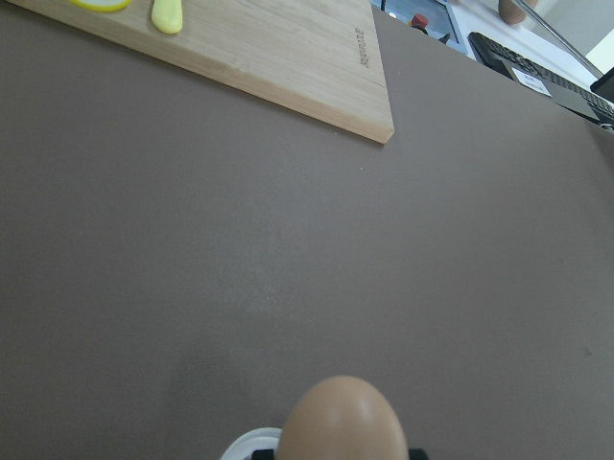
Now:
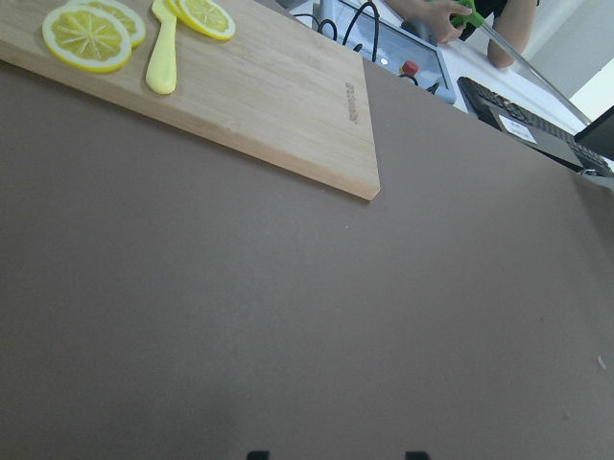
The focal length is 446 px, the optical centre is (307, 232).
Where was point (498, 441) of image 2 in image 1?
[585, 310]
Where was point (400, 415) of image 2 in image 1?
[482, 279]
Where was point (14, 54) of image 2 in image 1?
out of view
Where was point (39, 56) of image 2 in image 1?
out of view
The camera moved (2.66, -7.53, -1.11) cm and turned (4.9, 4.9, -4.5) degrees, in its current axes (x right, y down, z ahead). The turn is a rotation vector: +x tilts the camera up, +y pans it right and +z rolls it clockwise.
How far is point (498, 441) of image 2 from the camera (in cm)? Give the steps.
Same point in image 1: (585, 310)
Lens distortion: small
With the camera's turn undone = (585, 310) rotated by (-4.9, -4.9, 4.5) degrees = (531, 365)
Disparity in y = 365 − 441 = -76 px
Pixels from centre = 365 − 232 = 133 px
Depth = (focal length × move down − pixels from centre × move ahead) / disparity = (446 × (-7.53) − 133 × (-1.11)) / (-76) = (-3358.38 − (-147.63)) / (-76) = -3210.75 / (-76) = 42.2 cm
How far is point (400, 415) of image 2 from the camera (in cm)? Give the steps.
Same point in image 1: (482, 279)
Lens distortion: small
With the camera's turn undone = (482, 279) rotated by (-4.9, -4.9, 4.5) degrees = (436, 328)
Disparity in y = 328 − 415 = -87 px
Pixels from centre = 328 − 232 = 96 px
Depth = (focal length × move down − pixels from centre × move ahead) / disparity = (446 × (-7.53) − 96 × (-1.11)) / (-87) = (-3358.38 − (-106.56)) / (-87) = -3251.82 / (-87) = 37.4 cm
